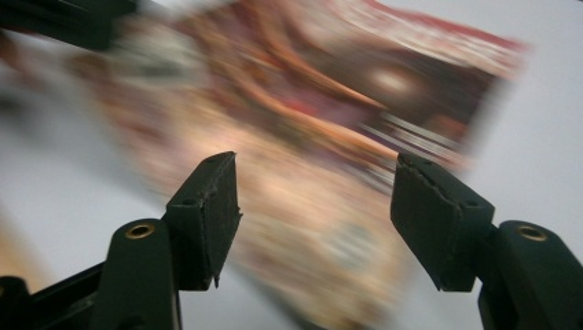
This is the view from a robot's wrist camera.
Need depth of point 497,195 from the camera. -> 16.8 centimeters
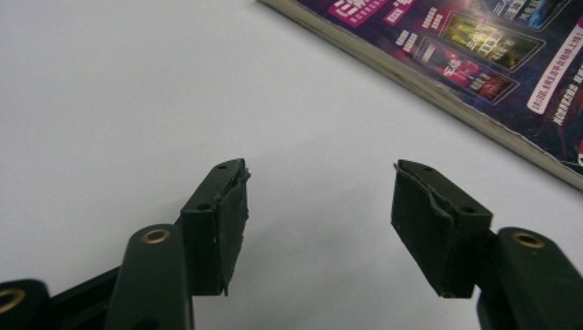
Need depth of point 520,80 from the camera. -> 20.0 centimeters
